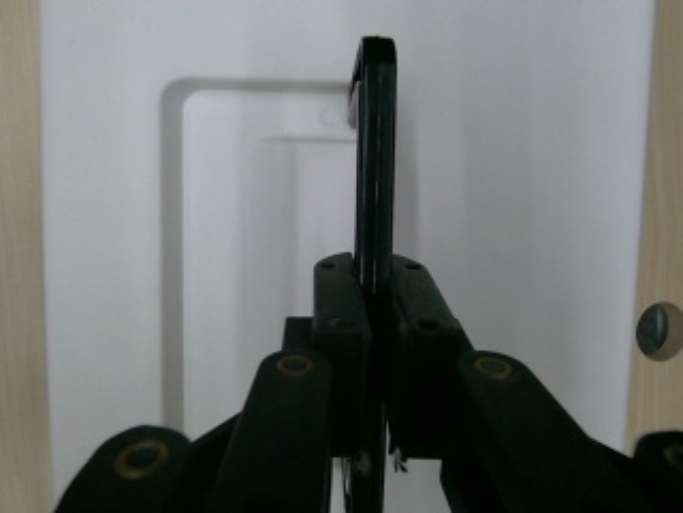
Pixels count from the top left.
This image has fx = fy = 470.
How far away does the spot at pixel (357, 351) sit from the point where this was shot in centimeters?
7.5 cm

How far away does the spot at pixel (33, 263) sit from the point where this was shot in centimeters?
29.7 cm

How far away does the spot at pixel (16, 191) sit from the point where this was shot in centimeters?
29.3 cm

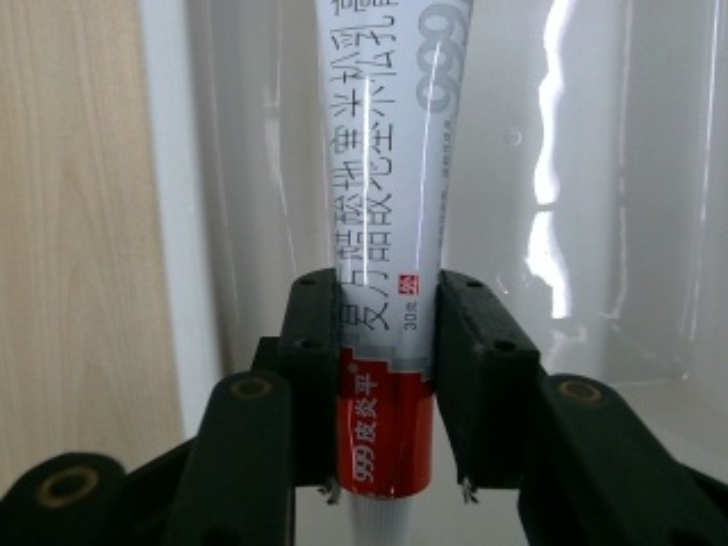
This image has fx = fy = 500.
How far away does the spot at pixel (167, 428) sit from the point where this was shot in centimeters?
22.1 cm

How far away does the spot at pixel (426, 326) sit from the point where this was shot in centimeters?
9.2 cm

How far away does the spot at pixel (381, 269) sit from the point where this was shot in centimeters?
8.8 cm

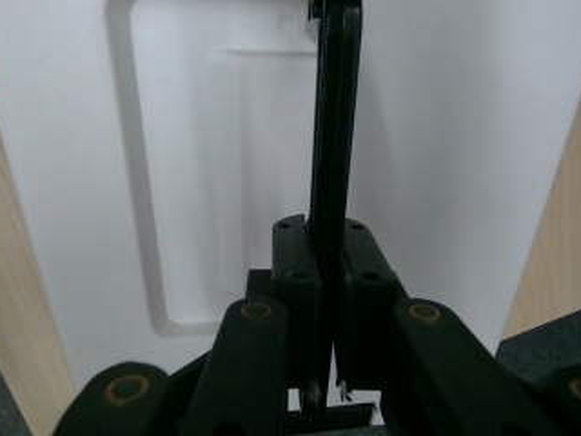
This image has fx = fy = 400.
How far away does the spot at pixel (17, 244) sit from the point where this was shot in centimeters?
28.0 cm

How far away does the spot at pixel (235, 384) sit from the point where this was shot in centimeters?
5.3 cm

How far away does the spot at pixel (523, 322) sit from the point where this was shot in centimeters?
39.9 cm

